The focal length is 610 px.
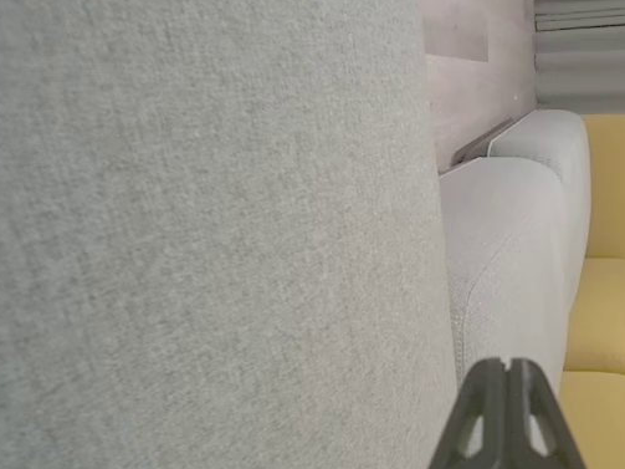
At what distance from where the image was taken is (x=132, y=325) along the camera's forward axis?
159 mm

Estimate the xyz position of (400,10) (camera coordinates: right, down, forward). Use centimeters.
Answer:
(4.8, -12.0, 34.6)

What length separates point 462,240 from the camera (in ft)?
2.47

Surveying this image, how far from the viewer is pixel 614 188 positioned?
2.62 m

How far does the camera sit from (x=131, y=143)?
0.16 meters

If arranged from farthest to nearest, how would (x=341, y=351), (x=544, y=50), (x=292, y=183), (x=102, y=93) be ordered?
(x=544, y=50) → (x=341, y=351) → (x=292, y=183) → (x=102, y=93)

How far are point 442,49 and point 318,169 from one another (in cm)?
158.6

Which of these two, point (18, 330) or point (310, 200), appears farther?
point (310, 200)

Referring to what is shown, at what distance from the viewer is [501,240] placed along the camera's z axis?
822mm

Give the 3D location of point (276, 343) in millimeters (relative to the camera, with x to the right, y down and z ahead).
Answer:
(-12, 36, 207)

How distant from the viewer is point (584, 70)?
334.2cm

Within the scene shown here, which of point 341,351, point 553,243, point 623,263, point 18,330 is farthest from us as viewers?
point 623,263

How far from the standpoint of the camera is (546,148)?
170.2cm

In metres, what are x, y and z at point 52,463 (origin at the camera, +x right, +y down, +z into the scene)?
(-0.053, 0.048, 0.139)

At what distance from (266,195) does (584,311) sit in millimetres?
2028

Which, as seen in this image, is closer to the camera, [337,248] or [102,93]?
[102,93]

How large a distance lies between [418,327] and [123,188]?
21.0 centimetres

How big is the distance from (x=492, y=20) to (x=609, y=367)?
4.526 feet

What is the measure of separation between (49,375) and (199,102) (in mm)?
81

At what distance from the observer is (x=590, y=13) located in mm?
3271

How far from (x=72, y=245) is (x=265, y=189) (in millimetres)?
71

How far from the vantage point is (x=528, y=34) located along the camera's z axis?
3.19 m
